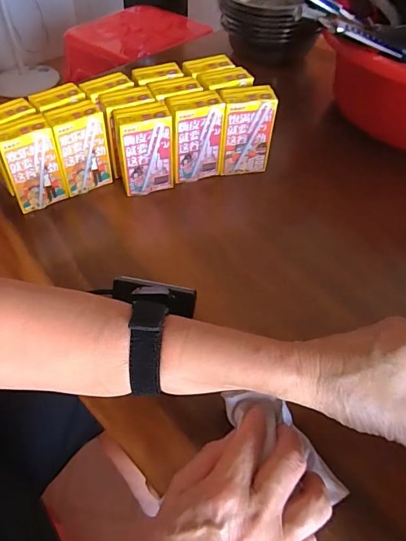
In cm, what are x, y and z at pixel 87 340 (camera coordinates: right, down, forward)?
(-7.9, 4.5, 27.1)

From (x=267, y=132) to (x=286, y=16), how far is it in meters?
0.30

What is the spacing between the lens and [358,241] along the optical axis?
0.51 m

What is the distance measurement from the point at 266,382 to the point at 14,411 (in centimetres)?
48.9

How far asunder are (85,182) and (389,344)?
0.41m

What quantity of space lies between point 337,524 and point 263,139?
1.369ft

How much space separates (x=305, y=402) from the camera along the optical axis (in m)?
0.28

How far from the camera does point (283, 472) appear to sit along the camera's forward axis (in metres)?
0.28

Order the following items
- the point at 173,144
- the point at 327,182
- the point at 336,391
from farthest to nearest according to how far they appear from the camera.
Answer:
1. the point at 327,182
2. the point at 173,144
3. the point at 336,391

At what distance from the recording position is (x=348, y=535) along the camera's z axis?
0.32 metres

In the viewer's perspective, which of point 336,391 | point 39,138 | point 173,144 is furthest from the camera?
point 173,144

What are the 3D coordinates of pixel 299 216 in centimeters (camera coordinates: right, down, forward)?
(11.7, -7.2, 53.9)

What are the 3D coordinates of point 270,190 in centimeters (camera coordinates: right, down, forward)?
(8.5, -11.2, 57.0)

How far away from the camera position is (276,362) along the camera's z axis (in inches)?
10.69

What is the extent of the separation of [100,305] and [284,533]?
183 mm

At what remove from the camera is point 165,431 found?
13.86 inches

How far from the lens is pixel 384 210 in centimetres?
54.5

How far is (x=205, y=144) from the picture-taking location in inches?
20.88

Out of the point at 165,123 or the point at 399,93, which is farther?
the point at 399,93

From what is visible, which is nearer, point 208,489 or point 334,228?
point 208,489

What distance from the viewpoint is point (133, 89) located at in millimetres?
515

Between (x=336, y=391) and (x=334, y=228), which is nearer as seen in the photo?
(x=336, y=391)

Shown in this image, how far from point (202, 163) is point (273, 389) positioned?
0.36 metres
